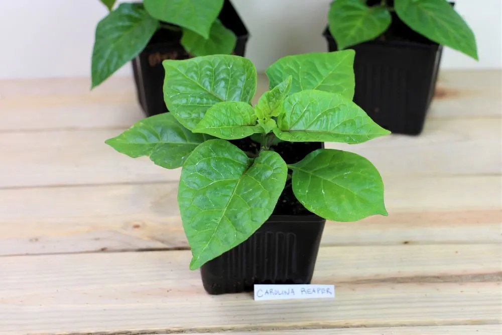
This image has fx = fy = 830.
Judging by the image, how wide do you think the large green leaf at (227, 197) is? 61 mm
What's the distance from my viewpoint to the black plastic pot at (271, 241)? 596 mm
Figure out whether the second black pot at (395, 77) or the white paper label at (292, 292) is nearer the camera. The white paper label
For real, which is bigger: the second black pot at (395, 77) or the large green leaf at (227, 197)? The second black pot
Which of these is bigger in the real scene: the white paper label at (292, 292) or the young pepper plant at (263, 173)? The young pepper plant
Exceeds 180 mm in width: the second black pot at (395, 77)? Nope
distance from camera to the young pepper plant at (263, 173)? 537 mm
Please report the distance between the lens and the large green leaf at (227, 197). 531 mm
